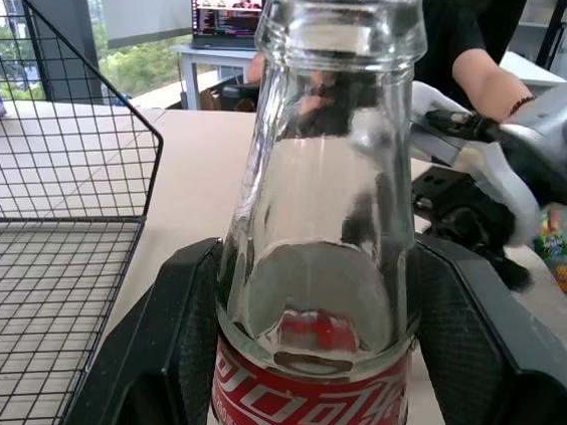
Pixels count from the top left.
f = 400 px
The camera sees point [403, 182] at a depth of 3 in.
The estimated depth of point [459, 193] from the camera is 8 in.
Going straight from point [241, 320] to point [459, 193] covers 7 in.
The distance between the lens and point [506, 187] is 8 in.
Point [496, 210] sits 8 in from the camera.
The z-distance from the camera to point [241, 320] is 3 in.
